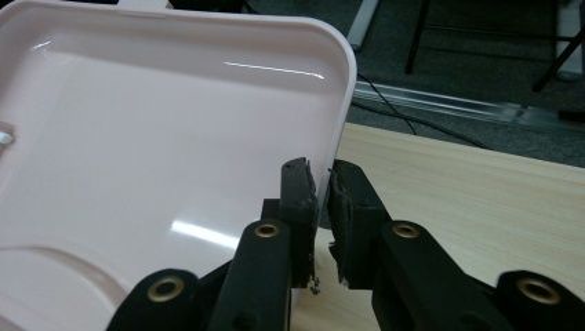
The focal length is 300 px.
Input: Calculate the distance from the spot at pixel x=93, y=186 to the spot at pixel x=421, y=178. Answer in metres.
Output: 0.248
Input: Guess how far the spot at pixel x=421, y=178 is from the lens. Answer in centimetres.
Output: 25.8
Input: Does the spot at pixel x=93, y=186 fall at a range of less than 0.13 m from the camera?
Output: No.
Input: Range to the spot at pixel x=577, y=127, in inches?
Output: 37.0
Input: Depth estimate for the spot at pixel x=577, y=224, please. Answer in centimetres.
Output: 22.2
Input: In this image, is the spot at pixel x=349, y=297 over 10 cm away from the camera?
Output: Yes.
